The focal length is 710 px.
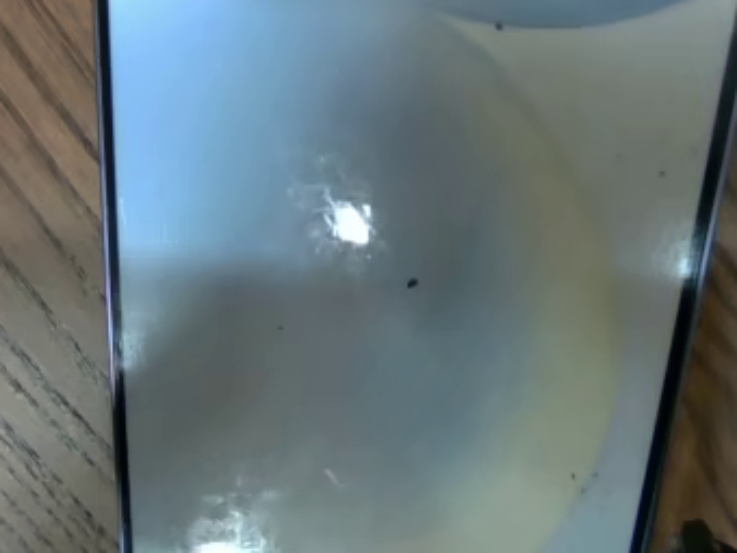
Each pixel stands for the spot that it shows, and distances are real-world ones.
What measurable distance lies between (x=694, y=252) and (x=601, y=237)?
0.011 m

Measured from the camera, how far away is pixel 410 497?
9.7 cm

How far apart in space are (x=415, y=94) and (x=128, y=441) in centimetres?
6.2

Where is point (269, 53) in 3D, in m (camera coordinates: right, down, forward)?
(-0.012, -0.027, 0.086)

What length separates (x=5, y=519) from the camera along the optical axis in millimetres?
115

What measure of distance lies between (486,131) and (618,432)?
4.3 cm

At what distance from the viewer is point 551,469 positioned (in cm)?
9.4

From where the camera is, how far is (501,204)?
0.087m

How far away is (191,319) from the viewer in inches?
3.70

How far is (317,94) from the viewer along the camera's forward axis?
0.283 feet

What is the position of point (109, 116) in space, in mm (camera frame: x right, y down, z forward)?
(-33, -20, 90)

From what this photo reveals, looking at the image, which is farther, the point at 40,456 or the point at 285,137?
the point at 40,456

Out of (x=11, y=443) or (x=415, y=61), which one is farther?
(x=11, y=443)

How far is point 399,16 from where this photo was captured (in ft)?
0.274

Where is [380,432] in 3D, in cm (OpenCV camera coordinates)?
(0.2, 2.1, 9.5)

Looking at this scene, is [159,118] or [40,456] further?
[40,456]

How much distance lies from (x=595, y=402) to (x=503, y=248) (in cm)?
2.4

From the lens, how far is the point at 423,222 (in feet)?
0.290

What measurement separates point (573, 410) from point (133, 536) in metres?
0.067

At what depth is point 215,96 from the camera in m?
0.087

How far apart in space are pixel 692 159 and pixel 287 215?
49mm
